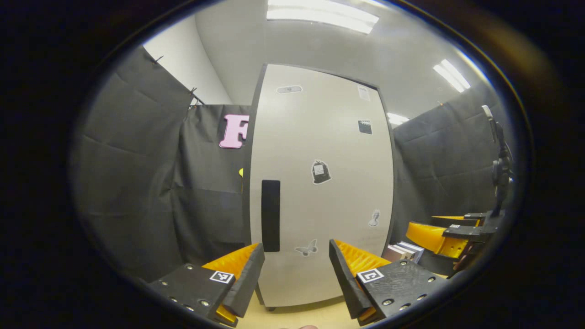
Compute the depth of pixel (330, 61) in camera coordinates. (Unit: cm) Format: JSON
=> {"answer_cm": 154.8}
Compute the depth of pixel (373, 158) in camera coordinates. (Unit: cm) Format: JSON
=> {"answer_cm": 34.5}
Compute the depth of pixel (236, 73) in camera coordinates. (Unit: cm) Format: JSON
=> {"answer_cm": 190.9}
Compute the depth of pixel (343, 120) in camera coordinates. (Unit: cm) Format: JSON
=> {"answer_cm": 34.8}
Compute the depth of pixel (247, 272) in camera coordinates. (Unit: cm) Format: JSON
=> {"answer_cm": 7.9}
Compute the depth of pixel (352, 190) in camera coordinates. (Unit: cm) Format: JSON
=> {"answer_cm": 32.0}
